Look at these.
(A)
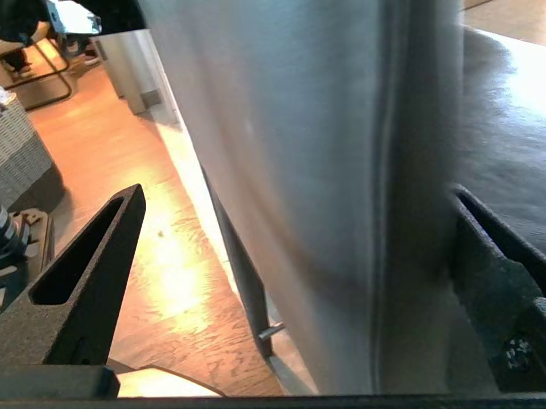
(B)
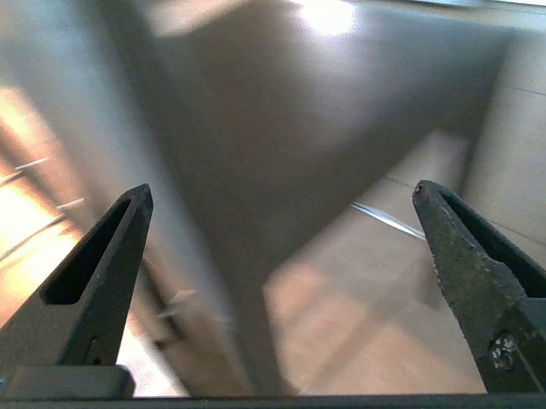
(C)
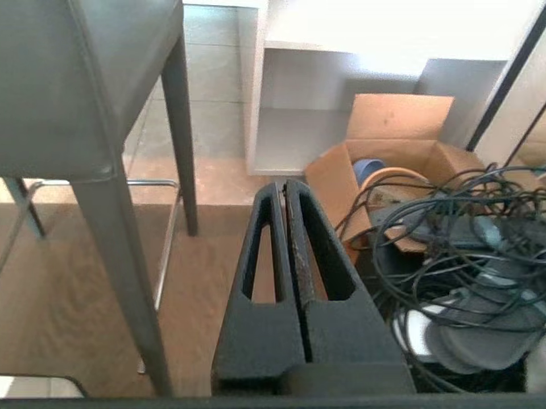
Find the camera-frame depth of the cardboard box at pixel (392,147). Depth: 94.0 cm.
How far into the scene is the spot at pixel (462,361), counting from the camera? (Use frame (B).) It's roughly 68.1 cm from the lens.
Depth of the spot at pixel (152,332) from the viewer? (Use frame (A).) 86.3 cm.
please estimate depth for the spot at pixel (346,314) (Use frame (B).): Depth: 77.0 cm.
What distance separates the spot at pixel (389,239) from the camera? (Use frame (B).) I'd say 88.4 cm.
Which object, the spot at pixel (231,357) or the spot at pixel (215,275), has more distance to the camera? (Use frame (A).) Looks like the spot at pixel (215,275).
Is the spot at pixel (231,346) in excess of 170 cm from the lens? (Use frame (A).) No
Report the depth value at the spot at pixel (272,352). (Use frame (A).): Its depth is about 77.7 cm.
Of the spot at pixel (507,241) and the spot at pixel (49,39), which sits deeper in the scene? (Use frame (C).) Probably the spot at pixel (507,241).
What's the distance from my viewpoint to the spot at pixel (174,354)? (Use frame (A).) The spot at pixel (174,354) sits about 81.1 cm away.
